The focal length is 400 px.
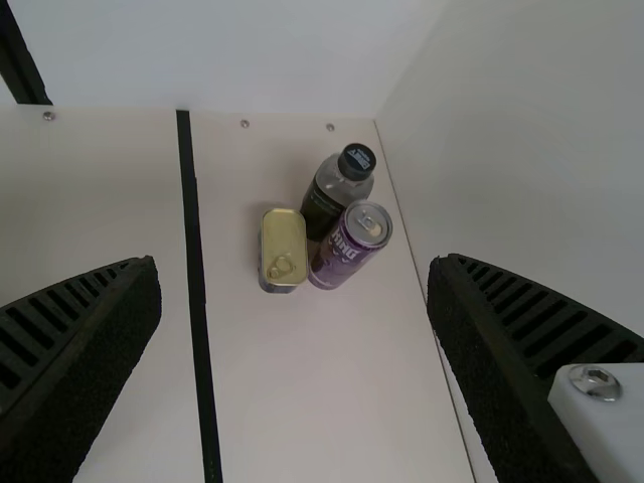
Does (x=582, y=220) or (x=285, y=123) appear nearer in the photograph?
(x=582, y=220)

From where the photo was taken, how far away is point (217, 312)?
478 mm

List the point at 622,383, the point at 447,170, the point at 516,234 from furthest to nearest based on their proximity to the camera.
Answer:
the point at 447,170 > the point at 516,234 > the point at 622,383

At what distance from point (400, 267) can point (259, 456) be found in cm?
31.0

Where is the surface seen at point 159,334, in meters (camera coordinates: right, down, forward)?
(-0.186, 0.107, 0.449)

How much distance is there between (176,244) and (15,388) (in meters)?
0.452

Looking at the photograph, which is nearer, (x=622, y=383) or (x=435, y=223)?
(x=622, y=383)

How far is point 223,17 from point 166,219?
0.254 meters

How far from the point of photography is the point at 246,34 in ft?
1.592

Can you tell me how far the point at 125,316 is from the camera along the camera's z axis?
0.094 meters

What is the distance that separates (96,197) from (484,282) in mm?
513

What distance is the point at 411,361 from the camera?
0.527 meters

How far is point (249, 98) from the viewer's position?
1.918 feet

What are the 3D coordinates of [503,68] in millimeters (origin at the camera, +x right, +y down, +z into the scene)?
(194, -185, 421)

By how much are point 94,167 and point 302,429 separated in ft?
1.364

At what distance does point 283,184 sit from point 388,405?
332mm

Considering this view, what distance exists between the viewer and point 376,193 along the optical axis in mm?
625

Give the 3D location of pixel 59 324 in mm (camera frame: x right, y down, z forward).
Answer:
(-55, 17, 82)

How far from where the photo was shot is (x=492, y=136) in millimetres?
442

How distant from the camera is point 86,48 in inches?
18.13

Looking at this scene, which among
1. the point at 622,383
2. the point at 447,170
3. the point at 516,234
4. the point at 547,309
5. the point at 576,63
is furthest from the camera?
the point at 447,170

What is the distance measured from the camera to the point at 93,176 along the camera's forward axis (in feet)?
1.639

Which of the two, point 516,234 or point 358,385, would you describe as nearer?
point 516,234
